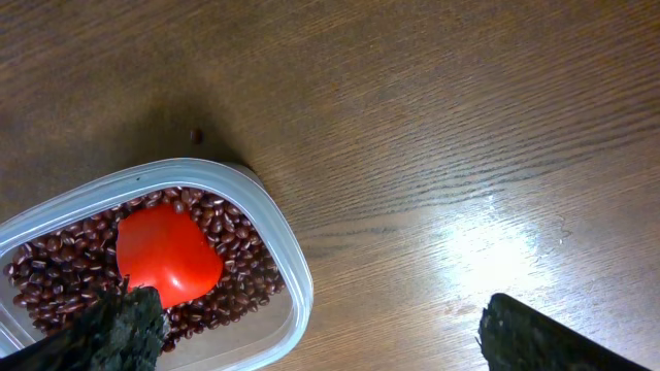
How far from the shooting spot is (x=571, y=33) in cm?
18.9

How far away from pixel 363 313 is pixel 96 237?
0.19 meters

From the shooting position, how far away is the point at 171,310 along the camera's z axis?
197 millimetres

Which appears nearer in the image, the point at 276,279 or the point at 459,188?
the point at 276,279

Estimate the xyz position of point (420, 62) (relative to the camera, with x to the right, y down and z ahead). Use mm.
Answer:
(54, -71, 194)

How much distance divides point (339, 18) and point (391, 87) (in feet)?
0.16

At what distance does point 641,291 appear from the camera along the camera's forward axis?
0.26m

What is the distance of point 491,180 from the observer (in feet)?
0.72

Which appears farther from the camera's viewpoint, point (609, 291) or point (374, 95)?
point (609, 291)

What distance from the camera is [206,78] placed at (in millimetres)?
195

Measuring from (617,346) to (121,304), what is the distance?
36.6 cm

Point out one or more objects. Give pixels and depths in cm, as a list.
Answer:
- bench (464, 155): 21.4 cm
- tub (284, 242): 15.2 cm
- red scoop (166, 253): 16.9 cm

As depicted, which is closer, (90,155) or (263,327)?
(263,327)

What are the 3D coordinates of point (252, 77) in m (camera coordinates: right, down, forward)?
(-0.044, -0.062, 0.195)

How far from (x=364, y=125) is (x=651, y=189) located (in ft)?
0.66

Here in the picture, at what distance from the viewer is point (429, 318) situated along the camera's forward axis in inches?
10.28

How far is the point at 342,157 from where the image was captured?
213 millimetres

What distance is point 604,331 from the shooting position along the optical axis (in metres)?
0.27
